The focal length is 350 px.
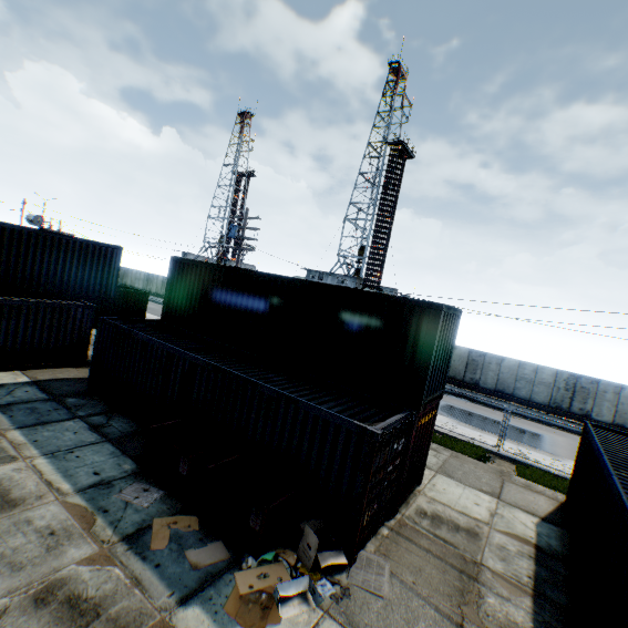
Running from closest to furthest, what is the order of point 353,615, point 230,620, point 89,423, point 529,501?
point 230,620, point 353,615, point 89,423, point 529,501

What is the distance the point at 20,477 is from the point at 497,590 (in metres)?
11.2

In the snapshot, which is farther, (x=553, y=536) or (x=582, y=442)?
(x=582, y=442)

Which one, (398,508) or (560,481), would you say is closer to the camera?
(398,508)

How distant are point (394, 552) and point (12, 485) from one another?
8972 mm

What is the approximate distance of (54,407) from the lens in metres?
12.2

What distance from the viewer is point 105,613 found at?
566 centimetres

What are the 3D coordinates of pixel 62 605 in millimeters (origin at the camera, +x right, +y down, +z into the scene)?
(-4020, 4648, 5640)

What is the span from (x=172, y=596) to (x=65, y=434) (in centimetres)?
681

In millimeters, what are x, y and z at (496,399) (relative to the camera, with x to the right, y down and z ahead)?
(14417, 6722, 28293)

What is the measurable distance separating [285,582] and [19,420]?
32.0 ft

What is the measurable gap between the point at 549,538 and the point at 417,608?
5.87 m

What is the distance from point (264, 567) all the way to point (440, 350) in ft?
22.8

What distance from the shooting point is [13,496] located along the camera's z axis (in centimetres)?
771

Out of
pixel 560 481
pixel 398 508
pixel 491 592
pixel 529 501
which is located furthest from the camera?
pixel 560 481

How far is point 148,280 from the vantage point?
182 feet

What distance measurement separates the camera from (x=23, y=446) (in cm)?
958

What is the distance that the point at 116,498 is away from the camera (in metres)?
8.30

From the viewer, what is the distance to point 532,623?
7.23 metres

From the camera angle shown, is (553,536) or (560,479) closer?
(553,536)

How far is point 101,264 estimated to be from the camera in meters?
17.9

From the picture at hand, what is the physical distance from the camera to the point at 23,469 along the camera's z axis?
8676 millimetres

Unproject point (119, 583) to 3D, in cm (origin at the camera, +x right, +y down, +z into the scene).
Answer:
(-343, 472, 622)
